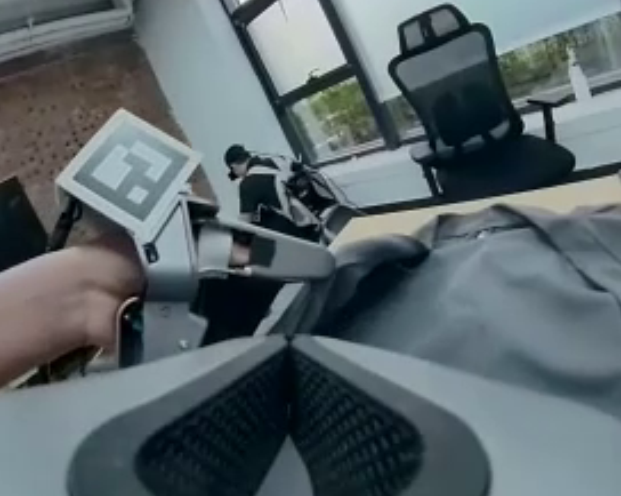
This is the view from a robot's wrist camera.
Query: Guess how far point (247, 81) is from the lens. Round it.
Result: 255 centimetres
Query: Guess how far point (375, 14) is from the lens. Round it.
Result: 187 centimetres
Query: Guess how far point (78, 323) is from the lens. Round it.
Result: 19 centimetres
